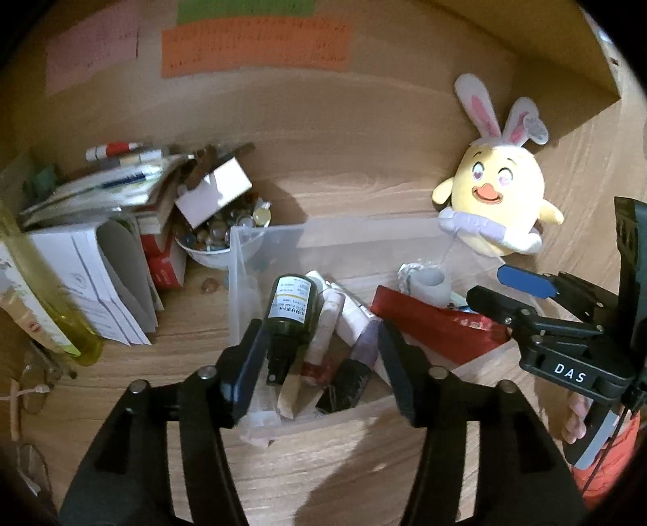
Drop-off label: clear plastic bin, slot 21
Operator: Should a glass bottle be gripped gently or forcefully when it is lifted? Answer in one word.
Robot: Gently
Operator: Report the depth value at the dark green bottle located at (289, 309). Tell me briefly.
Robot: Estimated at 7.3 inches.
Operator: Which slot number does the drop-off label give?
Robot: Slot 21
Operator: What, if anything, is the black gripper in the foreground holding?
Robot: The gripper does not appear to be holding anything, as its jaws are open.
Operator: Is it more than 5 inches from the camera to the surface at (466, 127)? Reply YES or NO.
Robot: YES
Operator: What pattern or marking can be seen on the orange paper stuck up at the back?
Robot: Rows of dark handwriting
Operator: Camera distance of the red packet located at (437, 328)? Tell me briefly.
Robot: 7.4 inches or so.
